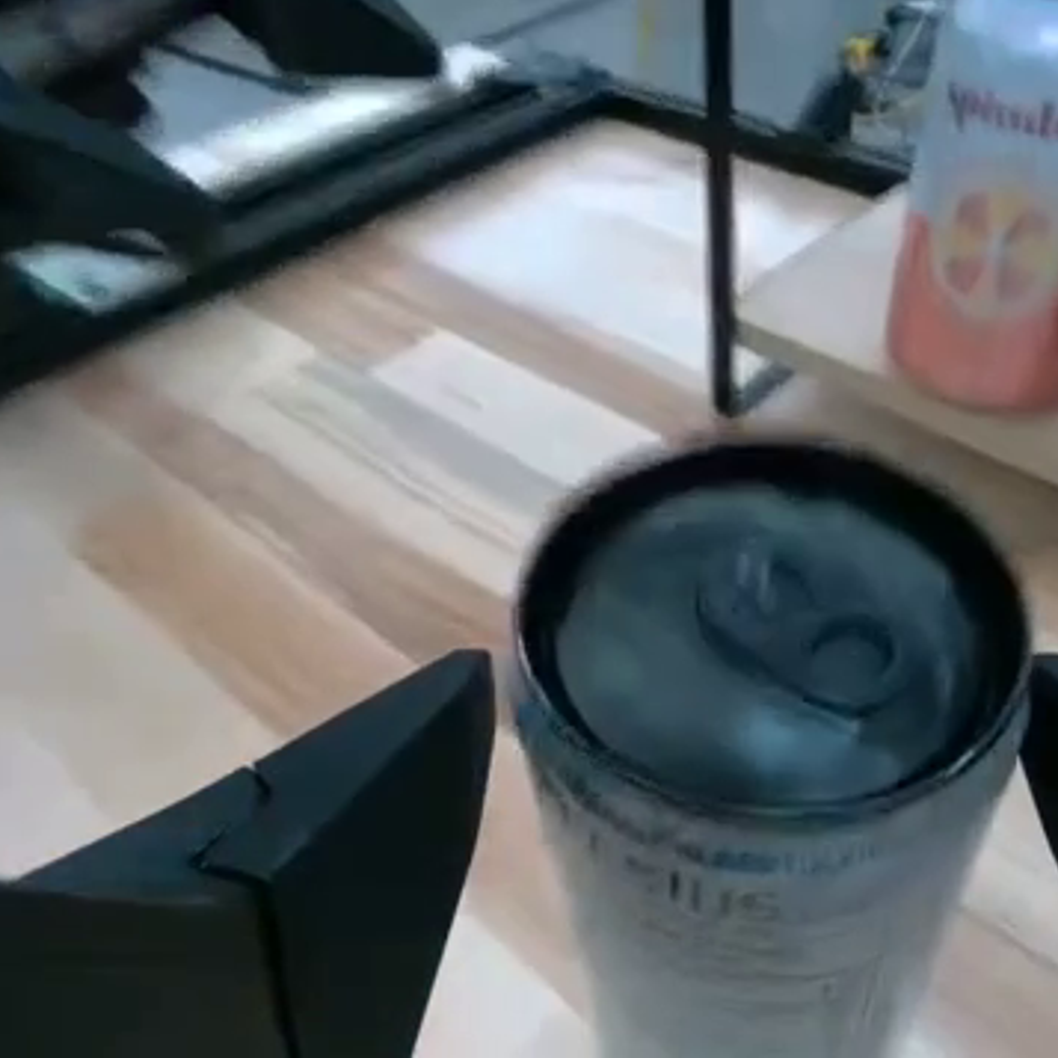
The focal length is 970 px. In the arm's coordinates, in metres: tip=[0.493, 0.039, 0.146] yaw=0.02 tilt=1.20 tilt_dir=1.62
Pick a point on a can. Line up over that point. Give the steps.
Can: pixel (769, 703)
Where the gripper would land: (764, 693)
Offset right in the picture: about 0.000 m
Offset up in the picture: about -0.010 m
Picture right, in the arm's axes = (cos(yaw), sin(yaw)) = (cos(0.02), sin(0.02)) = (1.000, 0.020)
Picture up, in the arm's axes = (-sin(yaw), cos(yaw)) = (-0.020, 1.000)
Move = offset right * picture right + offset up * picture up = 0.000 * (1.000, 0.020) + (-0.010) * (-0.020, 1.000) = (0.000, -0.010) m
Target = tip + move = (0.493, 0.039) + (0.000, -0.010) = (0.493, 0.029) m
Length of the move = sqrt(0.000^2 + (-0.010)^2) = 0.010 m
Already lined up (within 0.02 m)? 0.010 < 0.02, so yes
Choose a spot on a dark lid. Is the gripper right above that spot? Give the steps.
Dark lid: pixel (757, 629)
Where the gripper would land: (764, 693)
Offset right in the picture: about 0.000 m
Offset up in the picture: about -0.002 m
Picture right, in the arm's axes = (cos(yaw), sin(yaw)) = (cos(0.02), sin(0.02)) = (1.000, 0.020)
Picture up, in the arm's axes = (-sin(yaw), cos(yaw)) = (-0.020, 1.000)
Move = offset right * picture right + offset up * picture up = 0.000 * (1.000, 0.020) + (-0.002) * (-0.020, 1.000) = (0.000, -0.002) m
Target = tip + move = (0.493, 0.039) + (0.000, -0.002) = (0.493, 0.037) m
Length of the move = sqrt(0.000^2 + (-0.002)^2) = 0.002 m
Lined up (within 0.02 m)? 0.002 < 0.02, so yes
